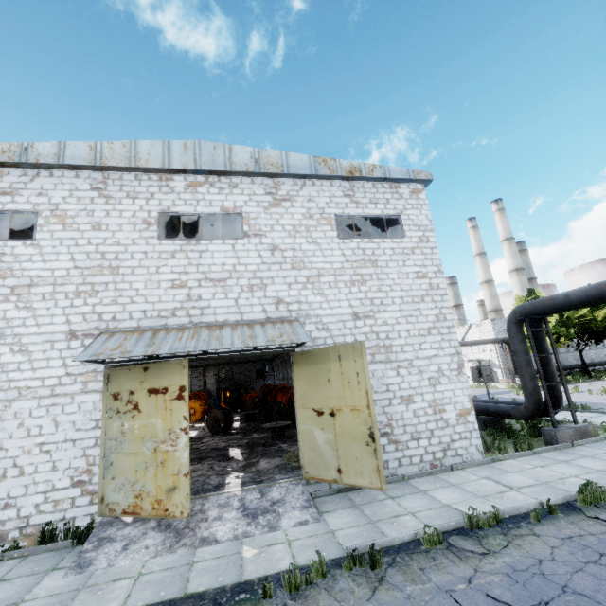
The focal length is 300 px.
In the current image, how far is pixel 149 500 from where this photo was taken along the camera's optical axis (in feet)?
25.4

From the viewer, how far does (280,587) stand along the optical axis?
5.21 metres

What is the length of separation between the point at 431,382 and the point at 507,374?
33767 millimetres

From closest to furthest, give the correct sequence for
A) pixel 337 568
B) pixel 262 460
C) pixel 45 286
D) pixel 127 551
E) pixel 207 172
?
1. pixel 337 568
2. pixel 127 551
3. pixel 45 286
4. pixel 207 172
5. pixel 262 460

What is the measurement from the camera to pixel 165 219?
1475 centimetres

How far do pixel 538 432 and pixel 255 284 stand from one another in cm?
1303

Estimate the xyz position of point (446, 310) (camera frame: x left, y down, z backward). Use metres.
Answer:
(-5.59, 0.28, -11.81)

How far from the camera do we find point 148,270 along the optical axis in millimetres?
9930

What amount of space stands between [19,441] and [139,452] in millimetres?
3263

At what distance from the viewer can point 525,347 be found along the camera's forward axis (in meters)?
12.3

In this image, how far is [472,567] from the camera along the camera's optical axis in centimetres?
520

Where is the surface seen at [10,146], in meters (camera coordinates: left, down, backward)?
(9.39, -5.04, -9.74)

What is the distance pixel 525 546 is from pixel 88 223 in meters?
13.9

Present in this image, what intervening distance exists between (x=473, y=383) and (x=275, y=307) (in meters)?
39.9

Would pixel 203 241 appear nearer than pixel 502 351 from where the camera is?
Yes

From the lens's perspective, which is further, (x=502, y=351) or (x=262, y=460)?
(x=502, y=351)

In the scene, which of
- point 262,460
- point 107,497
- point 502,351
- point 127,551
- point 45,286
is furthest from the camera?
point 502,351

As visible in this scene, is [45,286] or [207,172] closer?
[45,286]

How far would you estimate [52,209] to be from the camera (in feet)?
32.1

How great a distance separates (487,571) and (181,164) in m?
13.3

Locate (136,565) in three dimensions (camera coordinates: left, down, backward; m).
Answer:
(3.47, 5.49, -6.34)

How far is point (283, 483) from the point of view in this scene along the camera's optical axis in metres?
9.15

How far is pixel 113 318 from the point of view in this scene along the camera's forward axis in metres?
9.36
